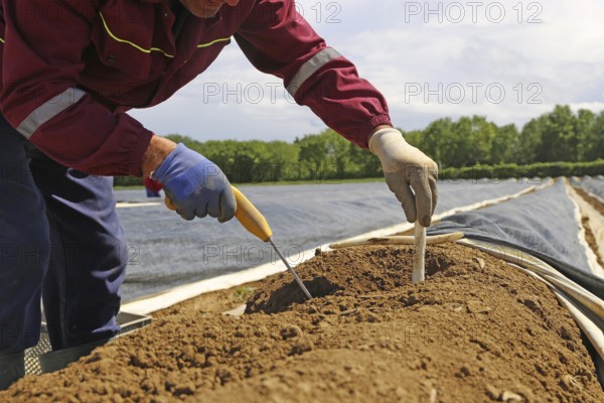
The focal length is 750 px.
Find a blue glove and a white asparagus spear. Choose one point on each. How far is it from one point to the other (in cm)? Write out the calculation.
Blue glove: pixel (195, 185), depth ≈ 109.2 cm
White asparagus spear: pixel (399, 240), depth ≈ 146.8 cm
Gap across the image ≈ 35.9 cm
Depth gap = 146.8 - 109.2 = 37.6 cm
Straight-line distance = √(gap across the image² + depth gap²) = √(35.9² + 37.6²) = 52.0 cm
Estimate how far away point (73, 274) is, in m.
1.35
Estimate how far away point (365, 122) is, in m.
1.31
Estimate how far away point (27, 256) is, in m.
1.16
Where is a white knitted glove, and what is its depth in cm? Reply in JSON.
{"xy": [407, 174], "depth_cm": 123.7}
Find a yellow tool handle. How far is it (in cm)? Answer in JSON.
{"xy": [245, 216], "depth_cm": 120.3}
